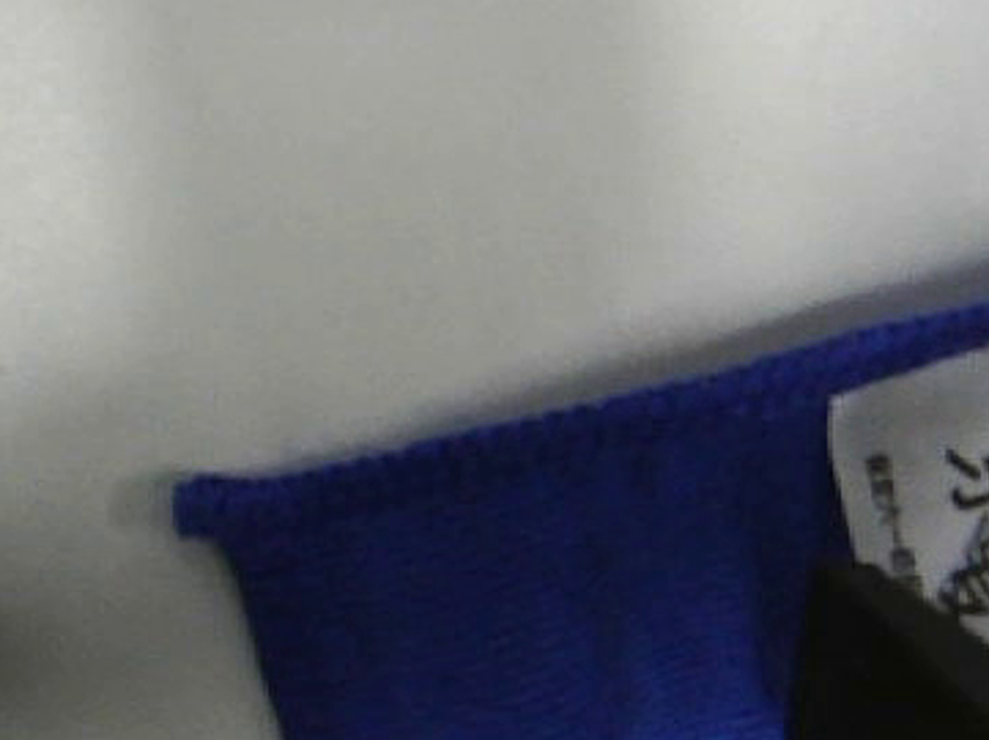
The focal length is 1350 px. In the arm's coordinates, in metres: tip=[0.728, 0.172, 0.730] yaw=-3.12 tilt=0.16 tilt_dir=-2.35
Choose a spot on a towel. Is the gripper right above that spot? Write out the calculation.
Towel: pixel (612, 705)
Where the gripper would land: (383, 668)
Offset right in the picture ≈ 0.020 m
Offset up in the picture ≈ -0.003 m
Picture right, in the arm's axes = (cos(yaw), sin(yaw)) = (cos(-3.12), sin(-3.12)) = (-1.000, -0.022)
Picture up, in the arm's axes = (-sin(yaw), cos(yaw)) = (0.022, -1.000)
Move = offset right × picture right + offset up × picture up = 0.020 × (-1.000, -0.022) + (-0.003) × (0.022, -1.000) = (-0.020, 0.003) m
Goal = tip + move = (0.728, 0.172) + (-0.020, 0.003) = (0.708, 0.175) m
Distance to move = √((-0.020)² + 0.003²) = 0.02022 m
Lined up (within 0.02 m)? 0.02022 ≥ 0.02, so no
